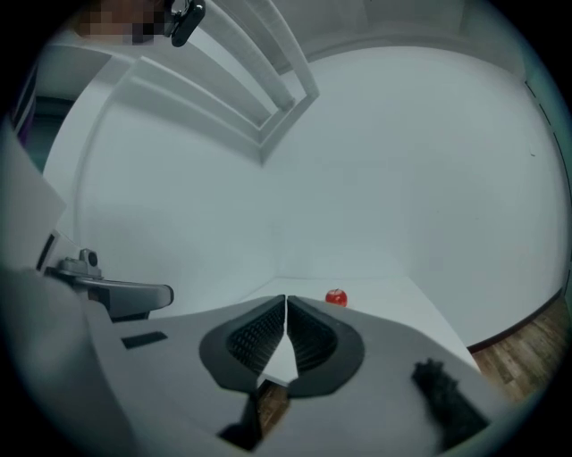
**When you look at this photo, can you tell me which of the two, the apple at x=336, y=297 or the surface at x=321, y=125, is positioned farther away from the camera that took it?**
the surface at x=321, y=125

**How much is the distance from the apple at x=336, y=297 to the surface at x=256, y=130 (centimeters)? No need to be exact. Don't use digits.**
one hundred twenty-two centimetres

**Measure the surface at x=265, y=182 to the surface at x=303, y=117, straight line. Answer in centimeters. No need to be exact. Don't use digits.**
fifty-four centimetres

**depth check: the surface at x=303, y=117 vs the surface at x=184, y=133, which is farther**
the surface at x=303, y=117

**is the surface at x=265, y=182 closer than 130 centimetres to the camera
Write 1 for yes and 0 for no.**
1

